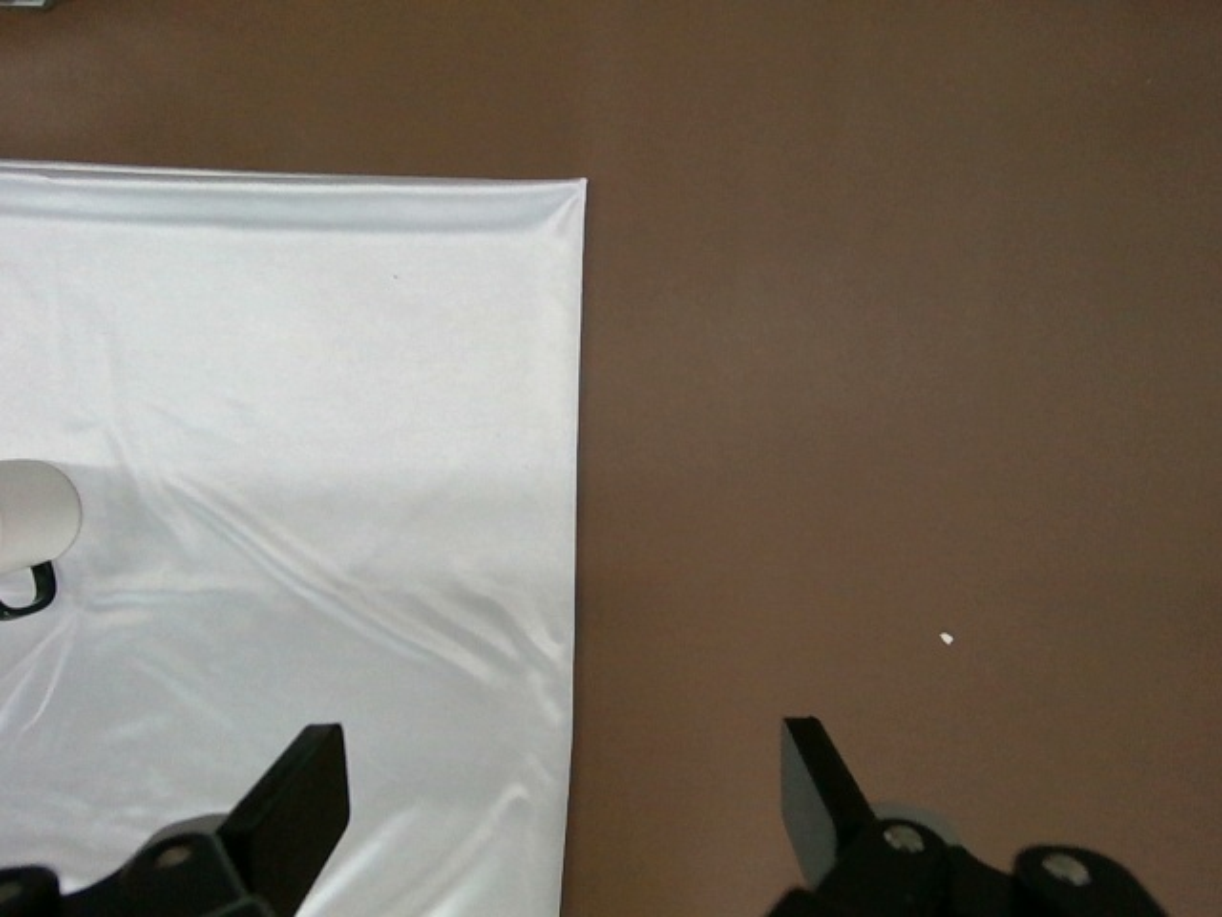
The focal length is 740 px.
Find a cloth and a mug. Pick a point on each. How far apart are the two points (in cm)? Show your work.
Cloth: at (298, 386), depth ≈ 59.9 cm
Mug: at (41, 501), depth ≈ 57.7 cm
Difference in the image plane ≈ 21.6 cm
Depth difference = 59.9 - 57.7 = 2.2 cm
Straight-line distance = √(difference in the image plane² + depth difference²) = √(21.6² + 2.2²) = 21.7 cm
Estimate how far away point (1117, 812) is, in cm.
59.9
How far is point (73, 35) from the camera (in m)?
0.586
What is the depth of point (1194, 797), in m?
0.596
